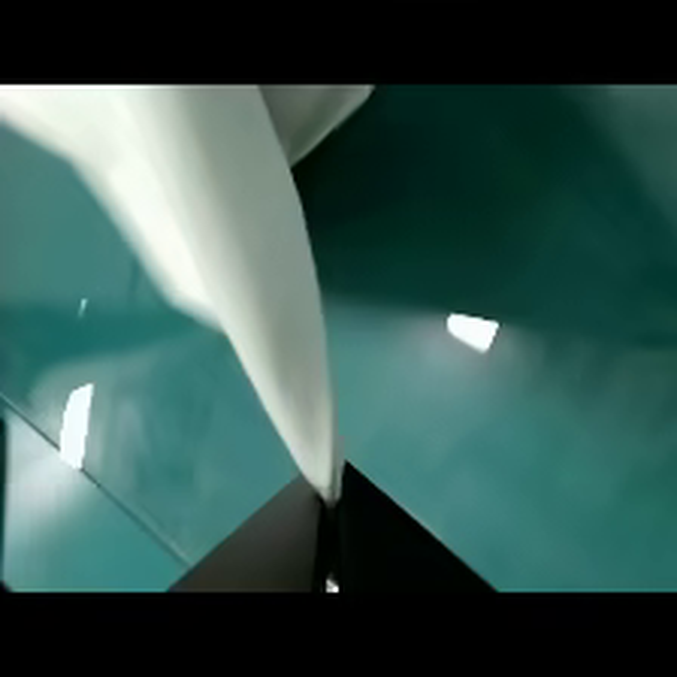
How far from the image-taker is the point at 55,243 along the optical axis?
411 millimetres

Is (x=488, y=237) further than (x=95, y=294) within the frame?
No

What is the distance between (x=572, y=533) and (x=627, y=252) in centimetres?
10.9

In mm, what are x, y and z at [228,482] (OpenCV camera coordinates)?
(-36, 58, 381)

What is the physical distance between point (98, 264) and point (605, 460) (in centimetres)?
28.2

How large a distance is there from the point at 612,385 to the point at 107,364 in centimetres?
28.4

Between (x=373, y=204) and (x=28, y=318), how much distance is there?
27.3cm

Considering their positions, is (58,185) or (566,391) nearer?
(566,391)

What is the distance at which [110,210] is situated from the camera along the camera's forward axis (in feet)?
1.224

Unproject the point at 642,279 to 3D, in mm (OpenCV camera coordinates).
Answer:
(113, -31, 226)

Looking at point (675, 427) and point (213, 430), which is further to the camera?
point (213, 430)

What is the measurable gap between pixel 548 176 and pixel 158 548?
32.2cm

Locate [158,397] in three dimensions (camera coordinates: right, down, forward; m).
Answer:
(-0.077, 0.012, 0.396)

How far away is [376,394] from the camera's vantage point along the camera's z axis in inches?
11.96

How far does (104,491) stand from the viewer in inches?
18.22

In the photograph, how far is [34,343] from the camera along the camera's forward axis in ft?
1.500

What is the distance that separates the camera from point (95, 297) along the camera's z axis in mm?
405

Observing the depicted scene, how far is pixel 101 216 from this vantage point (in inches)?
14.89

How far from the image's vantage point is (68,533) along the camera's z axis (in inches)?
19.92

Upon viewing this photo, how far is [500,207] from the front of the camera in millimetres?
247

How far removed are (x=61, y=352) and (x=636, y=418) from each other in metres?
0.335
